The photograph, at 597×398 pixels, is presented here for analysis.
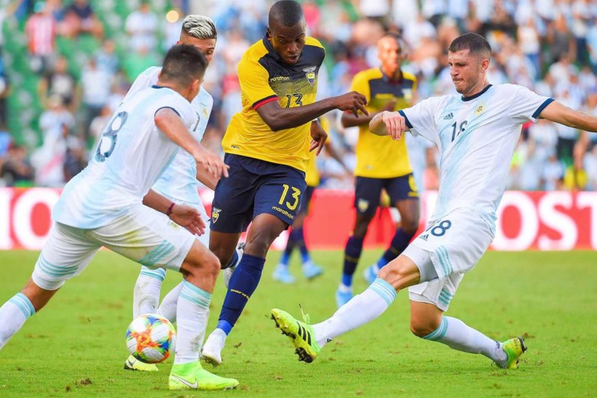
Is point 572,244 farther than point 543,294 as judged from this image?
Yes

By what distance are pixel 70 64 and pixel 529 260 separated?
51.3 ft

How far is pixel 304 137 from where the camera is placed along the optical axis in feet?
54.0

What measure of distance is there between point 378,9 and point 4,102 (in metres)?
11.0

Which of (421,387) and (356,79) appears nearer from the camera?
(421,387)

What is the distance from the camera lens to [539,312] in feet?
73.3

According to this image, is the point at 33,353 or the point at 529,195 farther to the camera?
the point at 529,195

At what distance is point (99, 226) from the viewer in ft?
39.9

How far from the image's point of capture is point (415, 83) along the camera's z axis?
24756 millimetres

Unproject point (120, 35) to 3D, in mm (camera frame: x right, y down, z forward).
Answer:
(-4718, -4317, 48056)

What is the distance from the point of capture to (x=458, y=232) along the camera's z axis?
533 inches

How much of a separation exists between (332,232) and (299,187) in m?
22.8

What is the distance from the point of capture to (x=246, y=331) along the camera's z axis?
1962 centimetres

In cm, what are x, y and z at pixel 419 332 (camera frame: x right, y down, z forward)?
(95, 104, 1417)

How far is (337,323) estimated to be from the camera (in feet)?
43.8

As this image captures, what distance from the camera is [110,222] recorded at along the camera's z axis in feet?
40.0

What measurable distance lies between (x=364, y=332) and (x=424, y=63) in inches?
1069

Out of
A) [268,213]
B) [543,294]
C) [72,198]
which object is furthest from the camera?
[543,294]

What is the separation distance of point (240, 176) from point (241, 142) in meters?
0.35

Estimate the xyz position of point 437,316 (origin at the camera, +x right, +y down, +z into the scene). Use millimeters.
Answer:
(1070, 907, 13994)

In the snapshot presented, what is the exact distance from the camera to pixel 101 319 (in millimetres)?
21617

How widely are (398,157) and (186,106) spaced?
1181cm

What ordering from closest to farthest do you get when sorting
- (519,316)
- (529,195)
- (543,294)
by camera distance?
1. (519,316)
2. (543,294)
3. (529,195)
